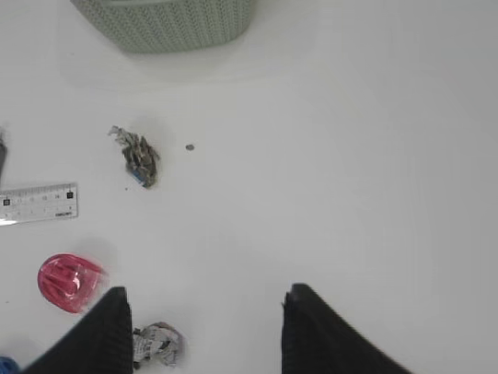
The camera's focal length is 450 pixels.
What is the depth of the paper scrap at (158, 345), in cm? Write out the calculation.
Real span ≈ 2.8 cm
Edge pixels: (157, 322), (159, 362)
Apparent span = √((159 - 157)² + (362 - 322)²) = 40 px
Depth = focal length · real span / apparent span = 450 · 2.8 / 40 = 31.5 cm
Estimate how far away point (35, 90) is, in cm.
39.6
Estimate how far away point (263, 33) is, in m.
0.374
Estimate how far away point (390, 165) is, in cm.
32.6
